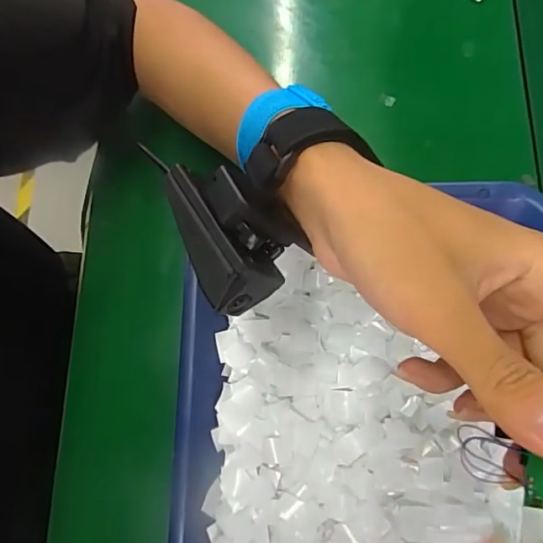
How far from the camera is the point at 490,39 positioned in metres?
0.383

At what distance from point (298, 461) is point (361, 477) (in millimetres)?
40

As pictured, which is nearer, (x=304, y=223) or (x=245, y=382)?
(x=304, y=223)

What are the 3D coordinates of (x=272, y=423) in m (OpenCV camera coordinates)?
(0.002, 0.098, 0.310)

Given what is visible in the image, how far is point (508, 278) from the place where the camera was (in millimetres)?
162

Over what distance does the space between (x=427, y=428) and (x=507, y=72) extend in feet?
0.934

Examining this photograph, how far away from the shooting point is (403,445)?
0.972 feet

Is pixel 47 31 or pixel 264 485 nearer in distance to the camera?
pixel 47 31

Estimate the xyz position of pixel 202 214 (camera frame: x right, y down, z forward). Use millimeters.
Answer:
(-28, -24, 211)

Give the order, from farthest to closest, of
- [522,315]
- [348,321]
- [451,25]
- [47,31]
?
[451,25] > [348,321] > [47,31] > [522,315]

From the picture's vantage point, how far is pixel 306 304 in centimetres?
33.5

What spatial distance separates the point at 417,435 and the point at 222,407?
12.6 centimetres

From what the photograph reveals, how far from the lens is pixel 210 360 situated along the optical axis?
32.3 centimetres

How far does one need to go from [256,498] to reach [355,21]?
0.379 meters

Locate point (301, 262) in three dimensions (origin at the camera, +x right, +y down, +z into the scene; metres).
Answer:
(0.023, -0.005, 0.345)

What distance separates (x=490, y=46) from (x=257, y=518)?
394 millimetres

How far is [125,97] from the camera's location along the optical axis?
0.333m

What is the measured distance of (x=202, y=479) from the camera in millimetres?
301

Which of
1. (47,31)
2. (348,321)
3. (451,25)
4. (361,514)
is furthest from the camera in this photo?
(451,25)

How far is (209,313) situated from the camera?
0.325m

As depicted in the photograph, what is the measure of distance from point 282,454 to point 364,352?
0.083m

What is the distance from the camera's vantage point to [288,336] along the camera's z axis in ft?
1.071
